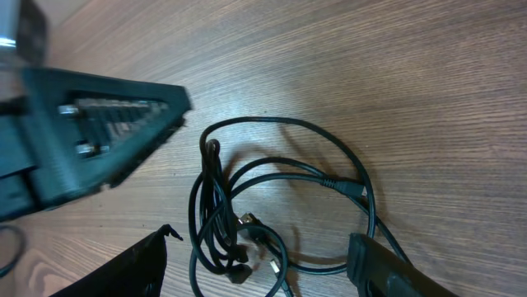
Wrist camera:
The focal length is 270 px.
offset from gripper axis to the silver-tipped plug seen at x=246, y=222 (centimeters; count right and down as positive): [-1.7, 13.0]
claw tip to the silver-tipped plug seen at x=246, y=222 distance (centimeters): 21.3
